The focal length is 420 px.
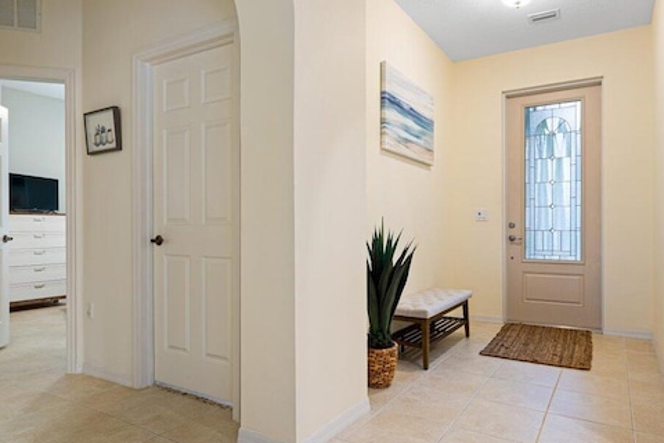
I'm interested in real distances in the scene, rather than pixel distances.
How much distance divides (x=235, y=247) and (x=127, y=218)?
37.5 inches

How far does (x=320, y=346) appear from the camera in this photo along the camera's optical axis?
187 cm

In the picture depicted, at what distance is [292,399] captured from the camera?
1.73 metres

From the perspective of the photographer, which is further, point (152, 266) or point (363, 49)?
point (152, 266)

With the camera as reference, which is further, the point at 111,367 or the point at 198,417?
the point at 111,367

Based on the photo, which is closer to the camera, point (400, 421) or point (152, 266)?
point (400, 421)

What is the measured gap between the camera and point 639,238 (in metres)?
3.43

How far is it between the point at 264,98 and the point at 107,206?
153 centimetres

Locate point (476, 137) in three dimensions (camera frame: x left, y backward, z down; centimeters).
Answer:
(-151, -425, -87)

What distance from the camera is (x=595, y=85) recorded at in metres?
3.70

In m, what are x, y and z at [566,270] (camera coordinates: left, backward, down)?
(-2.23, -3.80, 0.47)

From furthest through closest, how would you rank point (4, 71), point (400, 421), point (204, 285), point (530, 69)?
point (530, 69), point (4, 71), point (204, 285), point (400, 421)

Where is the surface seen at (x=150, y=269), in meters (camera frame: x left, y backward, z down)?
(1.09, -2.66, 0.29)

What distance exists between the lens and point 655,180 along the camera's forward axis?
125 inches

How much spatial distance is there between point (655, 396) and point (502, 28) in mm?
3034

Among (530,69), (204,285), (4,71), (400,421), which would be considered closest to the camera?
(400,421)

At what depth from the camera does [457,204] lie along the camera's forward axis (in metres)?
4.37

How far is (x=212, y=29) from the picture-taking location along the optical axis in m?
2.32

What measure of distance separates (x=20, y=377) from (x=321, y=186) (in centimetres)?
246

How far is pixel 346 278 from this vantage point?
2053mm

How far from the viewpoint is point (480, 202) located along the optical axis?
13.8ft

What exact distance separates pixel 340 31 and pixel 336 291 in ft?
4.06

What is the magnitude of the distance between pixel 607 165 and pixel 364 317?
2900 millimetres
